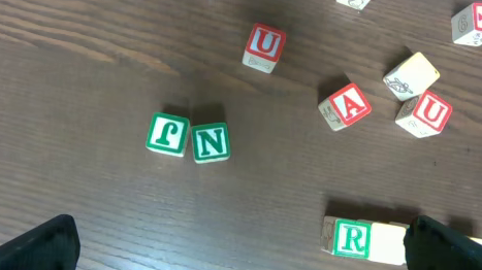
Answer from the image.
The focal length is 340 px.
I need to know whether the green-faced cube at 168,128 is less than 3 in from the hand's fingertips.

no

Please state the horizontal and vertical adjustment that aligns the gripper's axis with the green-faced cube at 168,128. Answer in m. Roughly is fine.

0.06 m left and 0.06 m down

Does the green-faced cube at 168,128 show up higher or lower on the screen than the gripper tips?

higher

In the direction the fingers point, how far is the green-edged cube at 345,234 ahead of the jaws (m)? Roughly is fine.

0.13 m

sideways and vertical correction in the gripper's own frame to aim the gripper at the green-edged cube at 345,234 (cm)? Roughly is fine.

9 cm right and 13 cm down

